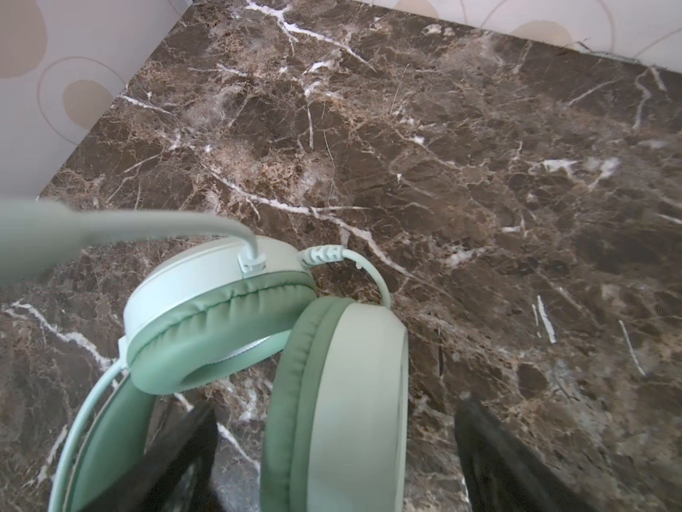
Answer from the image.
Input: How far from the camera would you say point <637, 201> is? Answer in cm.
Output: Close to 18.1 centimetres.
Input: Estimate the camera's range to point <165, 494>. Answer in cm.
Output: The depth is 6.7 centimetres.
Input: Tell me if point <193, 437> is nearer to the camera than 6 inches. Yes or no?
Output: yes
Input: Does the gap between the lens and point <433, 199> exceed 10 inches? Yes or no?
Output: no
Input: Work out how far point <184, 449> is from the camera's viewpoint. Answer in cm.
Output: Its depth is about 7.5 centimetres.
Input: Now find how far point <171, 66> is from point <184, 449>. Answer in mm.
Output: approx 392 millimetres
